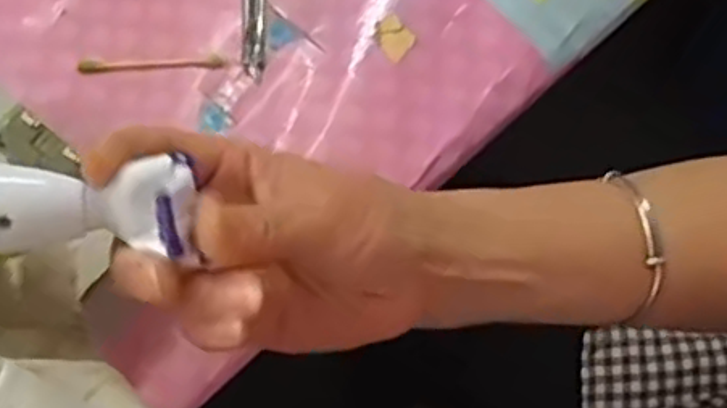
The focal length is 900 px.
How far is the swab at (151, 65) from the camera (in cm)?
44.1
